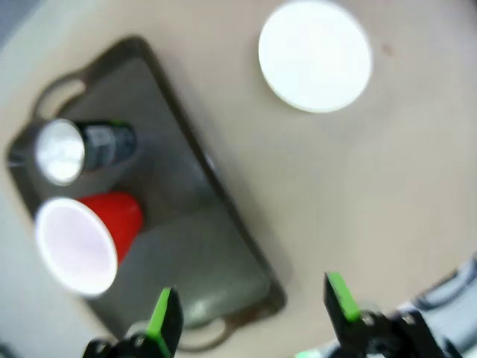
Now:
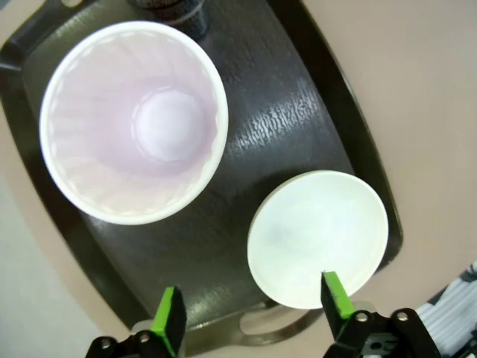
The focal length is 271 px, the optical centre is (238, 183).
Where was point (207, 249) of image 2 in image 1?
[152, 287]
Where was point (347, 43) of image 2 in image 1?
[242, 146]
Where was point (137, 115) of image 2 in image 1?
hidden
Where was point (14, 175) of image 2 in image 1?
[32, 230]
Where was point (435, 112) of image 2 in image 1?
[334, 193]
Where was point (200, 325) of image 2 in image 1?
hidden
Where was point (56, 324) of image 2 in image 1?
[66, 324]
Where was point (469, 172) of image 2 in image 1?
[379, 239]
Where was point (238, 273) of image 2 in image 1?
hidden
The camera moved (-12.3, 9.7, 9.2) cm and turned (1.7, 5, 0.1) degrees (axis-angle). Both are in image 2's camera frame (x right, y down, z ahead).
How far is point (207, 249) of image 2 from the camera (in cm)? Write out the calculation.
Match in image 1: (152, 287)
Lens distortion: too large to triangulate
Depth ~ 24.2 cm
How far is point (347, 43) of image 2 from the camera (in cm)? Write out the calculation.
Match in image 1: (242, 146)
Lens distortion: too large to triangulate
Depth ~ 21.3 cm
